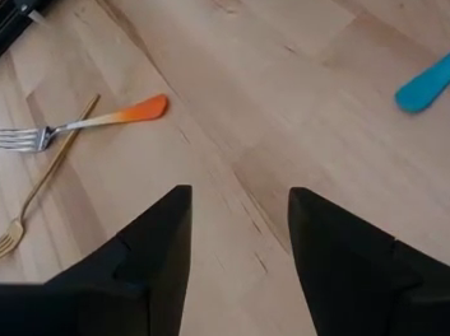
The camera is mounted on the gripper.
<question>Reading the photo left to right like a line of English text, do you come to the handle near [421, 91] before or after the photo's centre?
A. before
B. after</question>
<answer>B. after</answer>
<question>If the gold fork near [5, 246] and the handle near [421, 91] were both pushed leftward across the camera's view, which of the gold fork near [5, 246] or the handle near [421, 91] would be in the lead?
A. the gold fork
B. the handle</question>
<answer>A. the gold fork</answer>
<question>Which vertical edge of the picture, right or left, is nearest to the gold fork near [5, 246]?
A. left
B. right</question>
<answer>A. left</answer>
